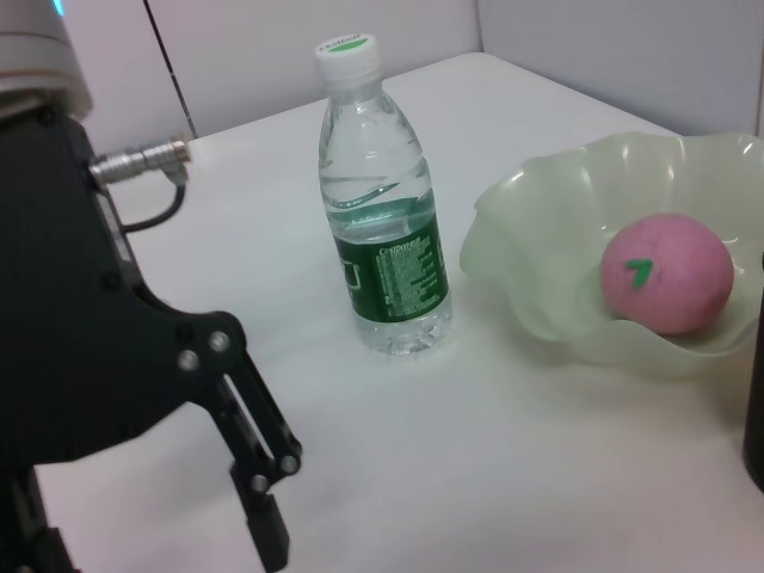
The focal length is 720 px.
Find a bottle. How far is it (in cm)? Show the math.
Location: (383, 238)
Opposite edges: (338, 37), (417, 351)
Size in the image = √((417 - 338)² + (351 - 37)²) = 324 px
Actual size ≈ 17.8 cm
Distance = focal length × actual size / size in the image = 720 × 17.8 / 324 = 39.6 cm
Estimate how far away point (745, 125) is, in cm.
54.1
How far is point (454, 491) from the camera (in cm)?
34.1
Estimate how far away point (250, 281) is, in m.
0.530
